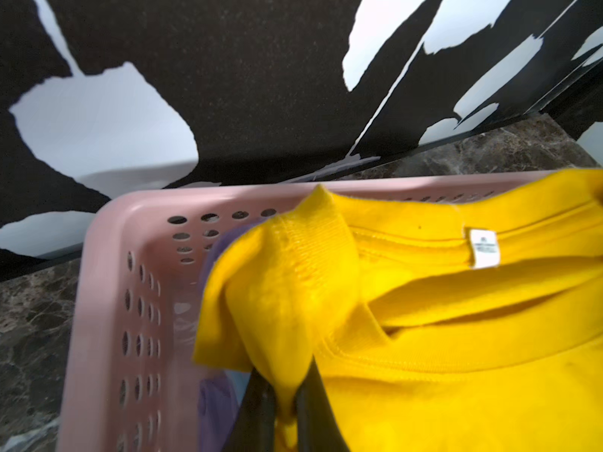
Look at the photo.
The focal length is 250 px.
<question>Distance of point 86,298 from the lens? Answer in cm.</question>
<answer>8.3 cm</answer>
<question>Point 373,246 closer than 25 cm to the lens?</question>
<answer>yep</answer>
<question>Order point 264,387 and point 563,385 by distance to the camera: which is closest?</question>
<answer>point 264,387</answer>
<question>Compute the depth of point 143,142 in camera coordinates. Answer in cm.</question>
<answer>13.4 cm</answer>
